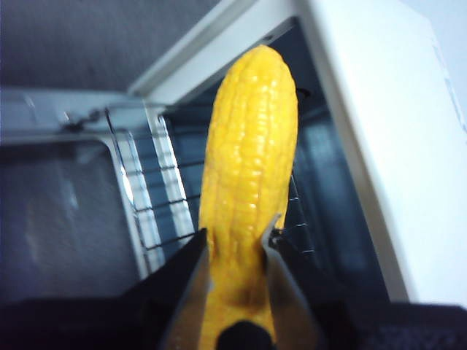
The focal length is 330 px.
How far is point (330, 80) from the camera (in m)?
0.156
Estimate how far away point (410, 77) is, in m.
0.212
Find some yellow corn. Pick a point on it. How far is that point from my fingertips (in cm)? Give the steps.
Where the fingertips would meet: pixel (238, 237), depth ≈ 13.4 cm
Yellow corn: pixel (252, 138), depth ≈ 11.7 cm
Forward = object depth − fingertip depth = 11.7 − 13.4 = -1.7 cm
Right of the fingertips ≈ 0.5 cm
Down from the fingertips ≈ -3.8 cm
Distance = √(forward² + right² + down²) = √((-1.7)² + 0.5² + (-3.8)²) = 4.2 cm
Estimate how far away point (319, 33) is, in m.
0.156
